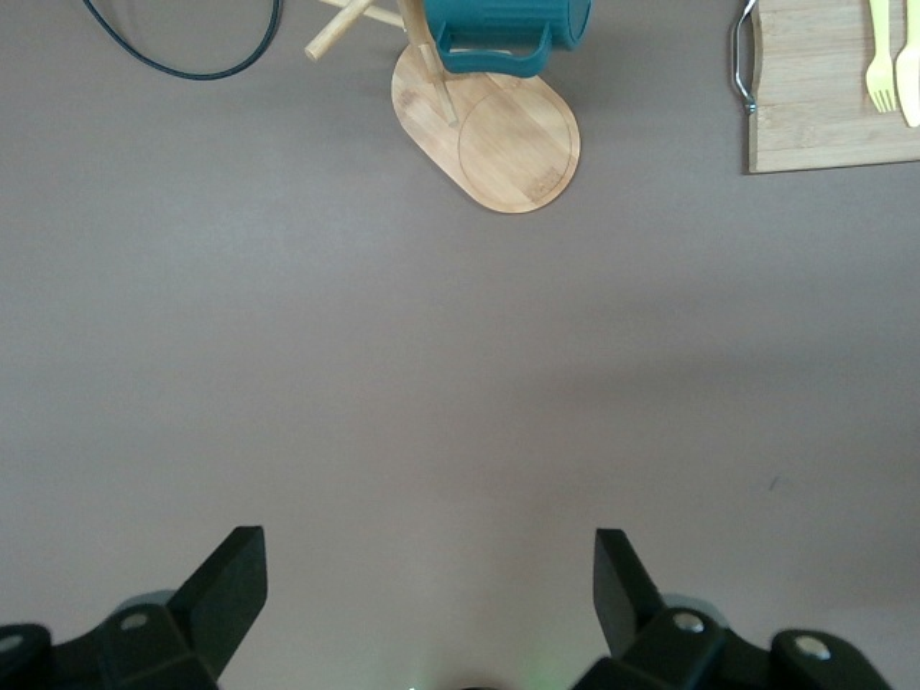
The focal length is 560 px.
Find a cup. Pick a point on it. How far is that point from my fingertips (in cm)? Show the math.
Where the fingertips would meet: at (429, 561), depth ≈ 16.4 cm
Cup: at (511, 29), depth ≈ 36.6 cm
Ahead = object depth - fingertip depth = 36.6 - 16.4 = 20.2 cm
Right of the fingertips ≈ 4.1 cm
Down from the fingertips ≈ -27.5 cm
Distance = √(ahead² + right² + down²) = √(20.2² + 4.1² + (-27.5)²) = 34.4 cm
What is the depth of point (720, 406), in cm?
64.0
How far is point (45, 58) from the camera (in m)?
0.581
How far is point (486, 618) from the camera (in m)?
0.688
